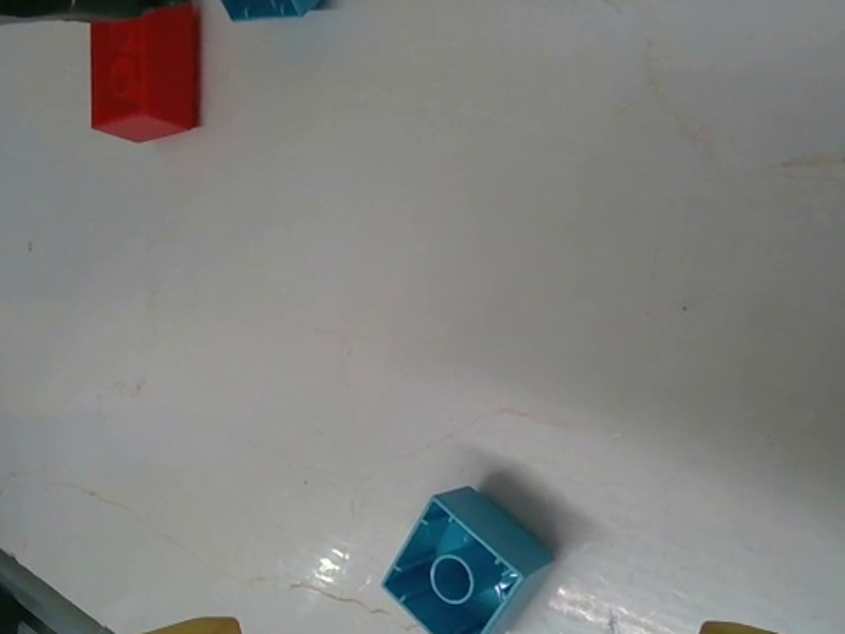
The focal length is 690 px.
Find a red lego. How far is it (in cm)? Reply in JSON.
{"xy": [146, 56], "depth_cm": 23.1}
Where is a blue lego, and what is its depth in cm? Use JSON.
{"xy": [466, 573], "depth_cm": 17.9}
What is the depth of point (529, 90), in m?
0.18
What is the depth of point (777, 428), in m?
0.15
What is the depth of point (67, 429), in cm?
30.3
